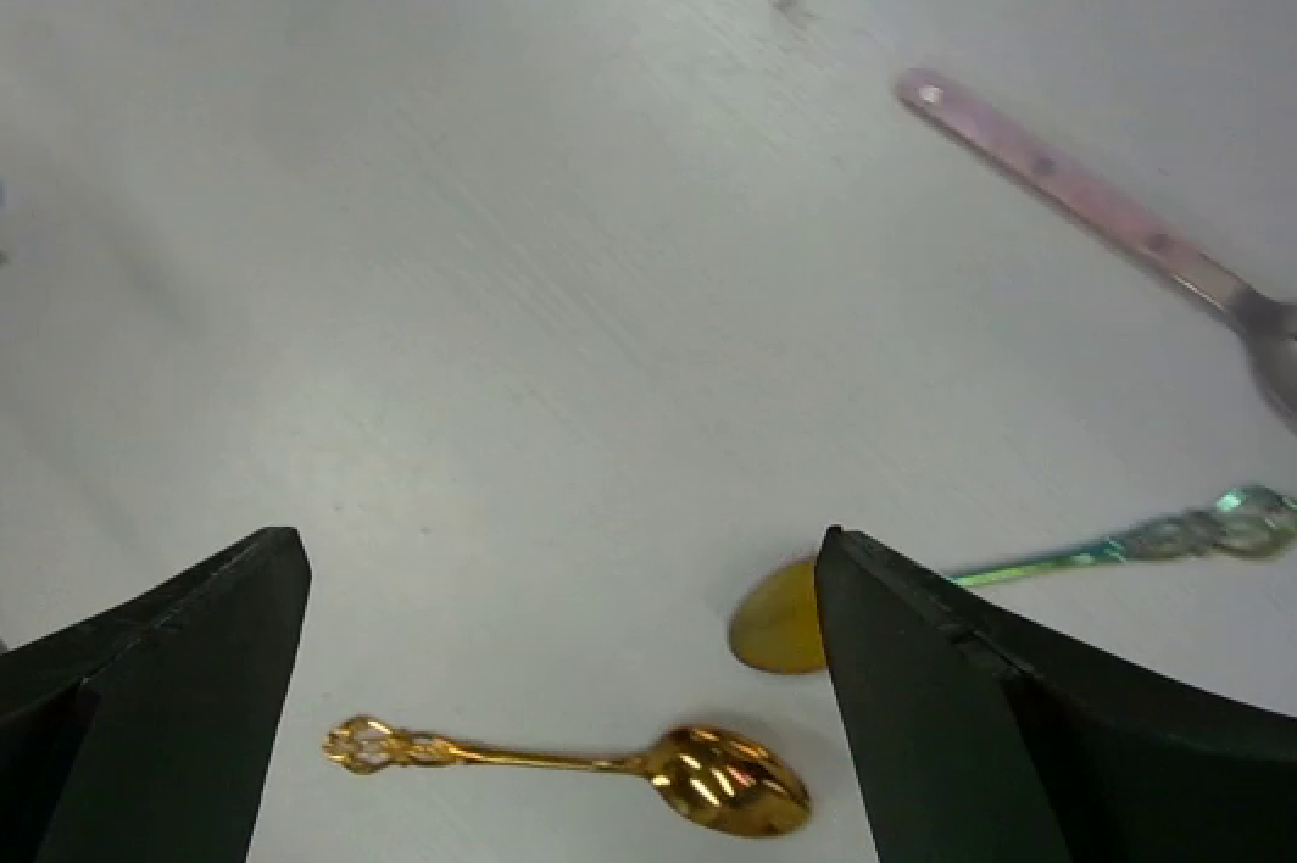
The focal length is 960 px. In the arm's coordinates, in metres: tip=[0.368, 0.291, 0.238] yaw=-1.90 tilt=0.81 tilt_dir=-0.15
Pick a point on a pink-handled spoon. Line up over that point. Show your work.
Pink-handled spoon: pixel (1290, 340)
Where the gripper would land: (673, 432)
Error right in the image ≈ 0.206 m
Error up in the image ≈ 0.033 m
Image right, in the arm's axes = (cos(yaw), sin(yaw)) = (cos(-1.90), sin(-1.90)) = (-0.323, -0.946)
Image up, in the arm's axes = (-sin(yaw), cos(yaw)) = (0.946, -0.323)
Move = error right × image right + error up × image up = 0.206 × (-0.323, -0.946) + 0.033 × (0.946, -0.323) = (-0.035, -0.206) m
Target = tip + move = (0.368, 0.291) + (-0.035, -0.206) = (0.333, 0.085) m
Length of the move = √((-0.035)² + (-0.206)²) = 0.209 m
Lined up to begin with (within 0.02 m)? 0.209 ≥ 0.02, so no
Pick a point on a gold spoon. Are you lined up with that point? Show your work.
Gold spoon: pixel (713, 774)
Where the gripper would land: (673, 432)
Error right in the image ≈ 0.016 m
Error up in the image ≈ -0.131 m
Image right, in the arm's axes = (cos(yaw), sin(yaw)) = (cos(-1.90), sin(-1.90)) = (-0.323, -0.946)
Image up, in the arm's axes = (-sin(yaw), cos(yaw)) = (0.946, -0.323)
Move = error right × image right + error up × image up = 0.016 × (-0.323, -0.946) + (-0.131) × (0.946, -0.323) = (-0.129, 0.027) m
Target = tip + move = (0.368, 0.291) + (-0.129, 0.027) = (0.239, 0.318) m
Length of the move = √((-0.129)² + 0.027²) = 0.132 m
Lined up (within 0.02 m)? 0.132 ≥ 0.02, so no
